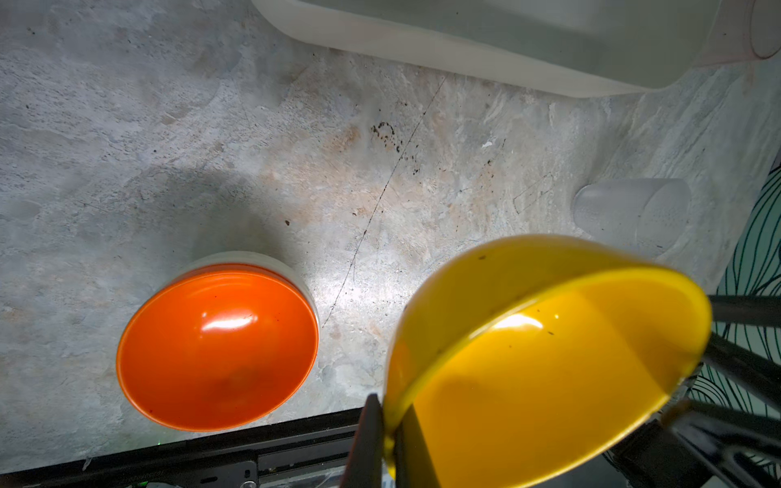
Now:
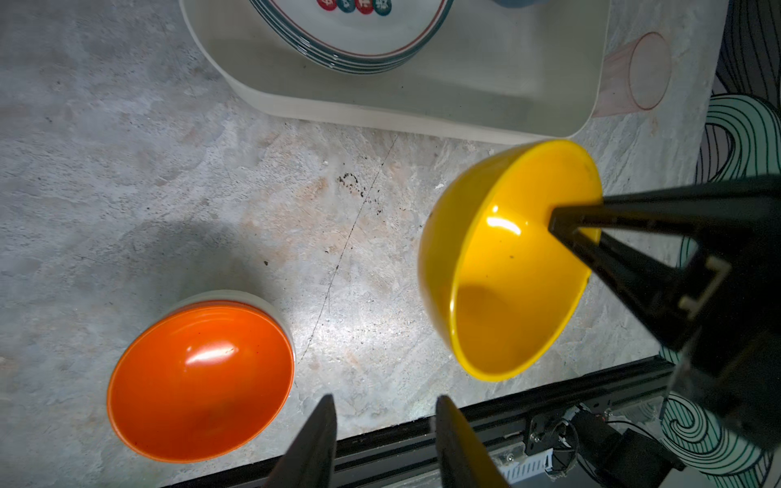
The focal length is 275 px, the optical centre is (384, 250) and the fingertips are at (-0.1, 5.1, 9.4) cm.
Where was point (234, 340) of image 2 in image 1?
[253, 307]
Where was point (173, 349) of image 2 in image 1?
[188, 313]
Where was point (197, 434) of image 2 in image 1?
[213, 401]
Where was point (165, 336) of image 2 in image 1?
[179, 299]
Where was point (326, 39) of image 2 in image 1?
out of view
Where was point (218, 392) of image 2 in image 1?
[236, 360]
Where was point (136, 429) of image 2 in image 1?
[147, 393]
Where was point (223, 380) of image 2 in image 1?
[241, 348]
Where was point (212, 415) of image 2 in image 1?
[229, 383]
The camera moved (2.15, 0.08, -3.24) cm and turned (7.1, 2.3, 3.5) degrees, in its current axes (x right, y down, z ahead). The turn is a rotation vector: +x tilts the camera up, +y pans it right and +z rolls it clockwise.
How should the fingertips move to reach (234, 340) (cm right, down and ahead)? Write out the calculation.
Same point in image 1: (253, 307)
Lens distortion: small, but non-square pixels can throw off triangulation
Depth by eye: about 21.9 cm
Right of the camera: about -11.9 cm
Down from the camera: about 6.7 cm
Offset = (right, down, depth) - fingertips = (-11.9, 6.7, 21.9) - (-0.1, 5.1, 9.4) = (-11.8, 1.6, 12.5) cm
Would closing now pinch that exact spot? no
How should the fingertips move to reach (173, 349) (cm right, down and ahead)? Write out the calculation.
Same point in image 1: (188, 313)
Lens distortion: small, but non-square pixels can throw off triangulation
Depth by eye: about 20.0 cm
Right of the camera: about -15.4 cm
Down from the camera: about 6.7 cm
Offset = (right, down, depth) - fingertips = (-15.4, 6.7, 20.0) - (-0.1, 5.1, 9.4) = (-15.3, 1.6, 10.6) cm
Would closing now pinch that exact spot? no
